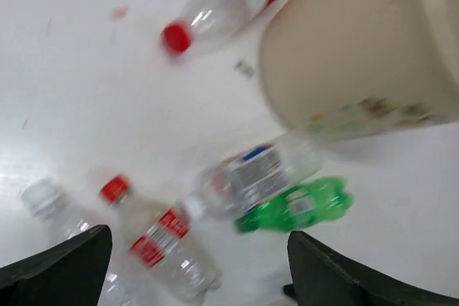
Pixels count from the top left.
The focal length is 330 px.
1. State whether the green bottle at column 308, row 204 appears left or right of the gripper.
Right
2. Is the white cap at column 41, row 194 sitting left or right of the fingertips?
Left
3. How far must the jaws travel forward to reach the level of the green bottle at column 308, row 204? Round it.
Roughly 17 cm
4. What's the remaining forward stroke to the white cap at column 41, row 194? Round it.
Roughly 10 cm
